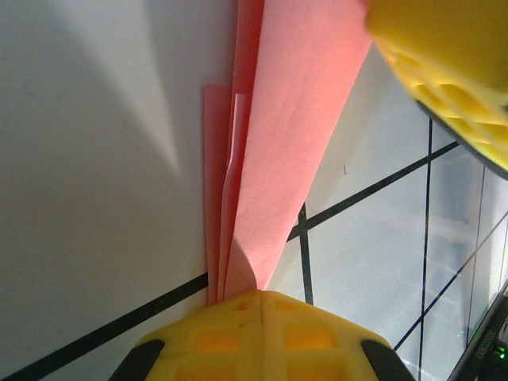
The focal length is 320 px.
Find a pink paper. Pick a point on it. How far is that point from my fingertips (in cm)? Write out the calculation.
Where the fingertips would meet: pixel (257, 306), depth ≈ 9.4 cm
Pink paper: pixel (216, 95), depth ≈ 7.4 cm
Forward = object depth − fingertip depth = 7.4 − 9.4 = -2.0 cm
Right of the fingertips ≈ -1.0 cm
Down from the fingertips ≈ -5.7 cm
Straight-line distance = √(forward² + right² + down²) = √((-2.0)² + (-1.0)² + (-5.7)²) = 6.1 cm
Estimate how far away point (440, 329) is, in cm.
22.1
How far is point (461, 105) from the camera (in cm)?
6.7
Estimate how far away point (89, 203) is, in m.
0.061
